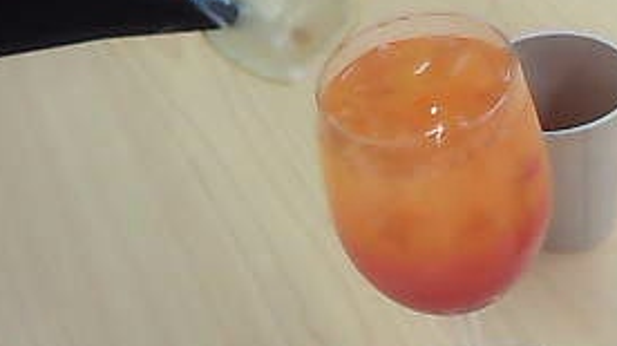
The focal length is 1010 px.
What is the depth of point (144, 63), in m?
0.683
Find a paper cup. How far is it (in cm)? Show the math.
Position in the image: (580, 77)
Endpoints: (570, 32), (603, 237)
Apparent size = sqrt((603 - 570)^2 + (237 - 32)^2) = 208 px
Real size: about 10.4 cm
Distance from the camera = focal length * real size / apparent size = 1010 * 10.4 / 208 = 50.5 cm
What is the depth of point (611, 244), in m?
0.514
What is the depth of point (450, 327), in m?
0.489
